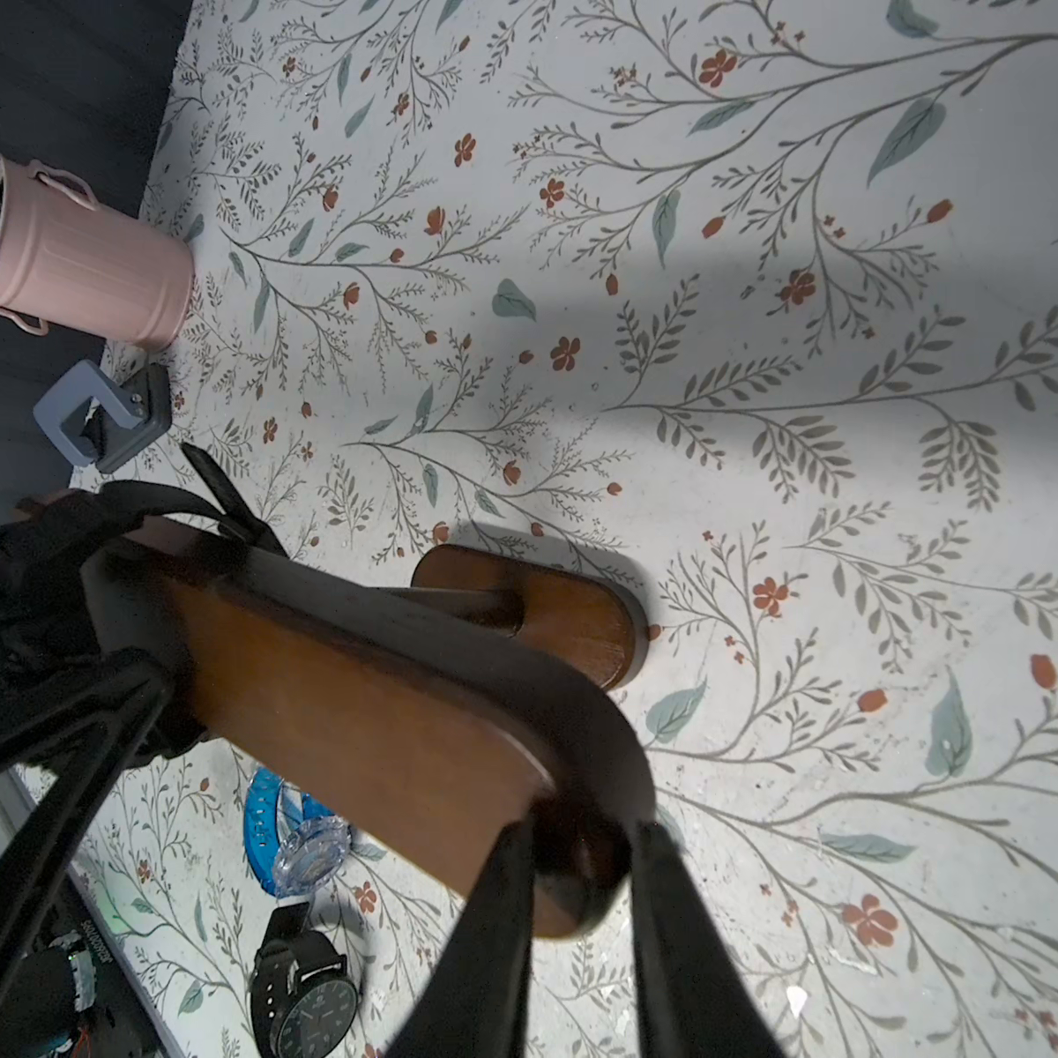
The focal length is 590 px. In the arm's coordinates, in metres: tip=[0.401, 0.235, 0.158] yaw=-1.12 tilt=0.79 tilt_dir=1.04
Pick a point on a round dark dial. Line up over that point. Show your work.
Round dark dial: at (316, 1023)
Where the gripper would land: (590, 857)
Error right in the image: about -0.229 m
Error up in the image: about -0.150 m
Image right, in the arm's axes = (cos(yaw), sin(yaw)) = (cos(-1.12), sin(-1.12)) = (0.436, -0.900)
Image up, in the arm's axes = (-sin(yaw), cos(yaw)) = (0.900, 0.436)
Move = error right * image right + error up * image up = -0.229 * (0.436, -0.900) + (-0.150) * (0.900, 0.436) = (-0.235, 0.141) m
Goal = tip + move = (0.401, 0.235) + (-0.235, 0.141) = (0.166, 0.376) m
Length of the move = sqrt((-0.235)^2 + 0.141^2) = 0.274 m
Lined up already (within 0.02 m)? 0.274 >= 0.02, so no
